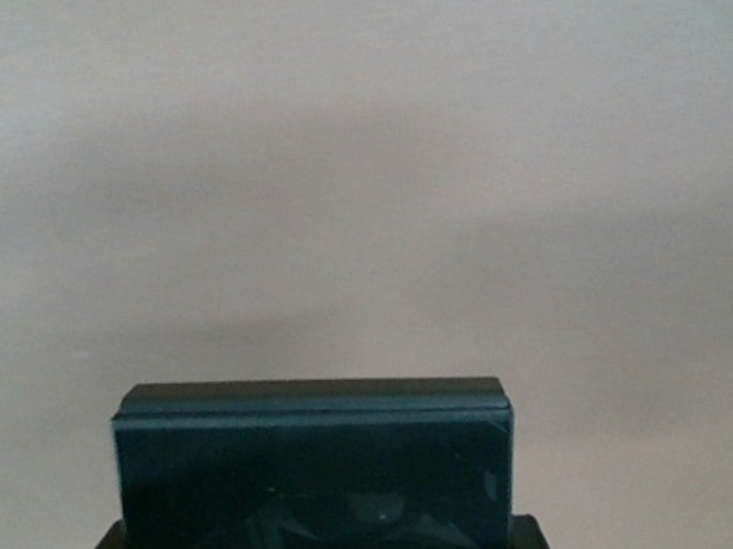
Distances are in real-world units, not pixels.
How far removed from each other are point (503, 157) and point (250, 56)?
3.43 inches

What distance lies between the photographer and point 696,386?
261 mm

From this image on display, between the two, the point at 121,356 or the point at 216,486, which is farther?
the point at 121,356

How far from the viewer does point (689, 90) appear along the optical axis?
0.228 metres

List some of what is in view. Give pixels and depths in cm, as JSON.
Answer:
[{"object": "phone", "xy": [313, 508], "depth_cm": 13.0}]

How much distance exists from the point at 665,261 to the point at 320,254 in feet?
0.388

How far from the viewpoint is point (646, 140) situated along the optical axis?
23.3 cm

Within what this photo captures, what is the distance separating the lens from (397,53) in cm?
22.6

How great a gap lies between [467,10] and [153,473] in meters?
0.164

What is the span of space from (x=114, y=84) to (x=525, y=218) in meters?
0.141

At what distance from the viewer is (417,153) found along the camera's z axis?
0.773 feet

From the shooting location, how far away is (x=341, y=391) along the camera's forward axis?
13.2 centimetres

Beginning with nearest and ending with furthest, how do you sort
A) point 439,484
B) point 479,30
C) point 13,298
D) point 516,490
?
point 439,484 < point 479,30 < point 13,298 < point 516,490

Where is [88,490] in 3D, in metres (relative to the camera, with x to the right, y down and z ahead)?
(-0.107, 0.083, 0.276)

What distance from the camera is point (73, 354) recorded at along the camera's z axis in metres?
0.259

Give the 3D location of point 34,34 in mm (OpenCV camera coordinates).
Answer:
(-104, -75, 225)

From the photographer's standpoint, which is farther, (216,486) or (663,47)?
(663,47)

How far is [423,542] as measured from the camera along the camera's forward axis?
131 millimetres
